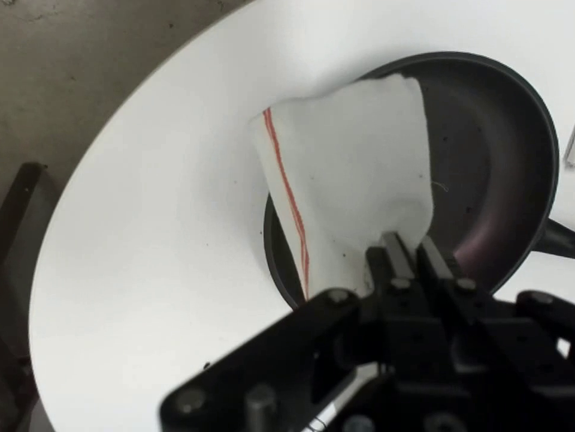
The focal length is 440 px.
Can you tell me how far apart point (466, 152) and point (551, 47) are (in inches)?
5.21

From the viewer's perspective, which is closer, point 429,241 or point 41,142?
point 429,241

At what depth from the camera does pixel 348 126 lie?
17.1cm

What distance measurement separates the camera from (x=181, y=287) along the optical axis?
47.9 cm

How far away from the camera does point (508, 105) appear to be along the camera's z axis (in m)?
0.407

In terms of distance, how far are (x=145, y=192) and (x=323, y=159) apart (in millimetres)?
293

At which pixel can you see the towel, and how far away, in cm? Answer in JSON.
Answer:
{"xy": [366, 156], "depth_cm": 17.1}

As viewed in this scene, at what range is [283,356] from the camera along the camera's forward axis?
96 millimetres

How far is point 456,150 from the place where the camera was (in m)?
0.456

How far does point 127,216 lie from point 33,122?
817 mm

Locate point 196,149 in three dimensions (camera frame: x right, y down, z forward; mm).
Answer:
(-84, -61, 416)

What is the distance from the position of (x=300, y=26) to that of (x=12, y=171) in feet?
3.342

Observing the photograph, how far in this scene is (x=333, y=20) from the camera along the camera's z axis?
0.379m

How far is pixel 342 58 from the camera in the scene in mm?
396

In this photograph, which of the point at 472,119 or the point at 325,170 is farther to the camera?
the point at 472,119

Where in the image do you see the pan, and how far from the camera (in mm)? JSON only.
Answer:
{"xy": [498, 138], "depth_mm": 446}

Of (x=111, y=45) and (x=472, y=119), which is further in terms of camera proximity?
(x=111, y=45)

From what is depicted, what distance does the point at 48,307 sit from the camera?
0.466 meters

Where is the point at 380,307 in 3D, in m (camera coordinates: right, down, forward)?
(0.026, 0.025, 0.119)
